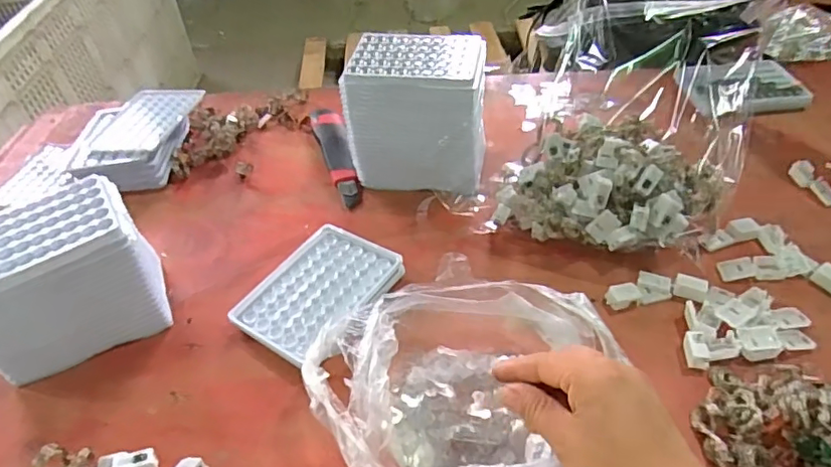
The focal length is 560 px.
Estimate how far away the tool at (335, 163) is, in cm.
65.1
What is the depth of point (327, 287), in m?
0.482
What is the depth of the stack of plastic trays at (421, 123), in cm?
57.8
